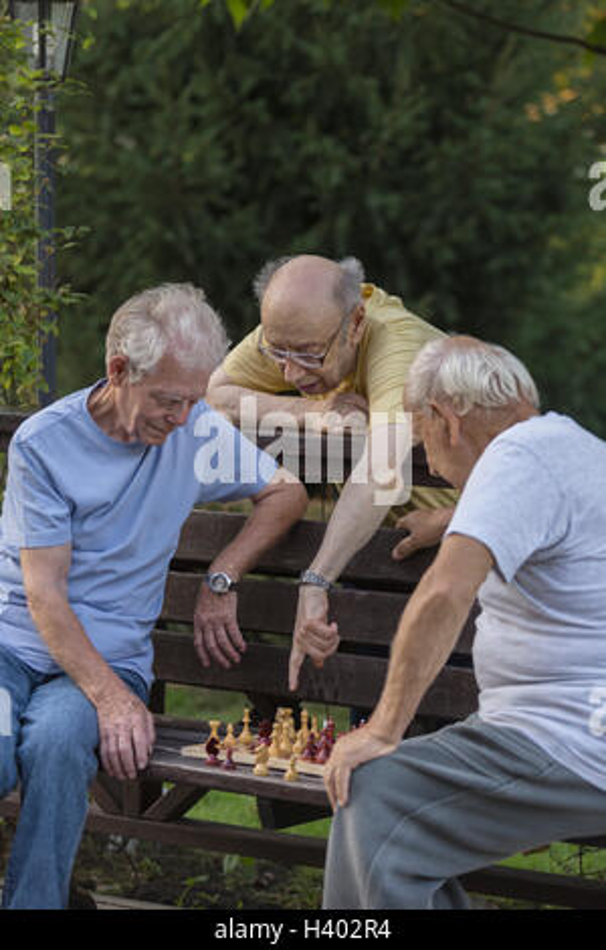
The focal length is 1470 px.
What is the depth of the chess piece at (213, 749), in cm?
345.3
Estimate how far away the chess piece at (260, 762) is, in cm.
339.5
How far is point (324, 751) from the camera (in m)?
3.43
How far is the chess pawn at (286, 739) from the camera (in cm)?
350.8
